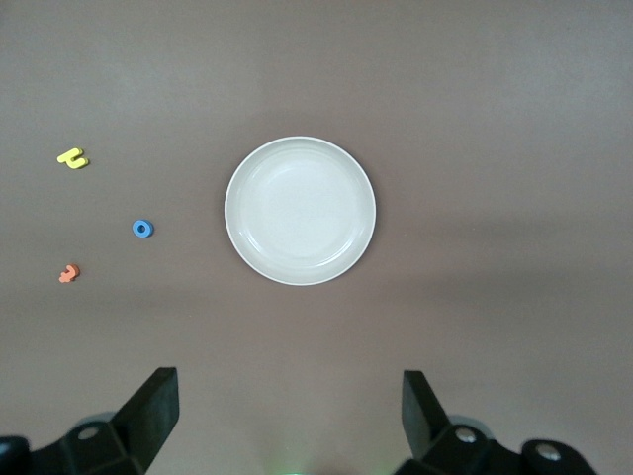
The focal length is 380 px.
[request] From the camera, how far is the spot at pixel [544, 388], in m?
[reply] About 0.582 m.
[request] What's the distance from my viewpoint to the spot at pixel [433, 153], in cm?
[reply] About 50.1 cm.
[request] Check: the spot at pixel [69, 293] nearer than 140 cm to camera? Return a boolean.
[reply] True
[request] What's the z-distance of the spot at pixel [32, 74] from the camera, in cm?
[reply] About 49.3 cm.
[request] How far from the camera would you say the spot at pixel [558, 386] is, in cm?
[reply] About 58.0 cm.
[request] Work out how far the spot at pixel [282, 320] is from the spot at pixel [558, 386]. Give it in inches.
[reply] About 17.1 in.
